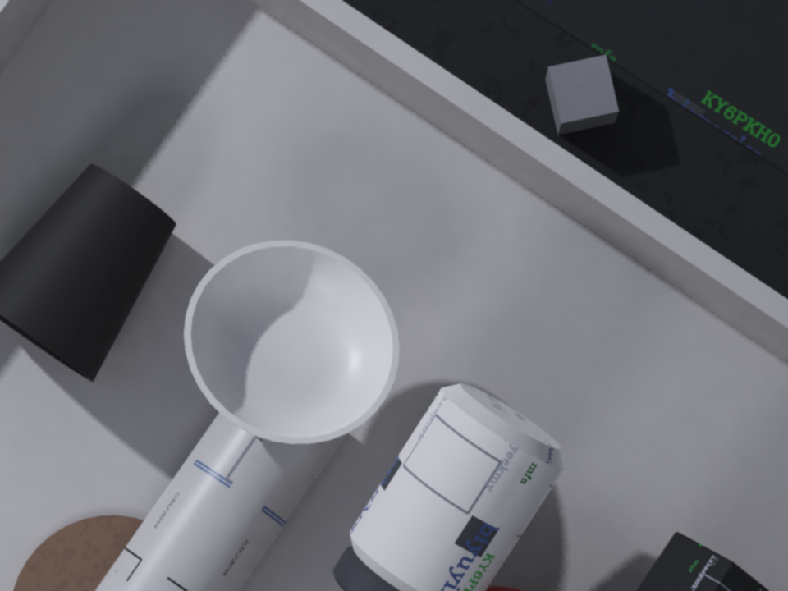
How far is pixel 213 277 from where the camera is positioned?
4.358ft

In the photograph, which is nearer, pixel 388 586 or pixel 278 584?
pixel 388 586

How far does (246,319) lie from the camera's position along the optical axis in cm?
134.7

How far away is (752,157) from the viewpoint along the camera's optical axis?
1.420m

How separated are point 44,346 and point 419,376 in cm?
17.4

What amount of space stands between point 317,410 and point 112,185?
138 mm

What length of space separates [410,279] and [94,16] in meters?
0.194

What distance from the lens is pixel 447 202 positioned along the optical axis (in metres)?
1.413

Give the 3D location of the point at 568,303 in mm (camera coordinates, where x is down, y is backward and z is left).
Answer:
(4, -1407, -81)

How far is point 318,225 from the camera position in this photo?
141.2cm

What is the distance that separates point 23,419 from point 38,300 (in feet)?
0.270

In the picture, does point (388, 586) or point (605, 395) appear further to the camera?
point (605, 395)

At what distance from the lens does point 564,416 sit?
4.591ft

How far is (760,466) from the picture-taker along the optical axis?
1396 mm

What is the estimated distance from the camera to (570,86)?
54.98 inches

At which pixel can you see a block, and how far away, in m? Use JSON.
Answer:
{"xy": [582, 94], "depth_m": 1.396}

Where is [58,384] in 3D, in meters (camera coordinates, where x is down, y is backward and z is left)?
(0.041, -1.401, 0.156)
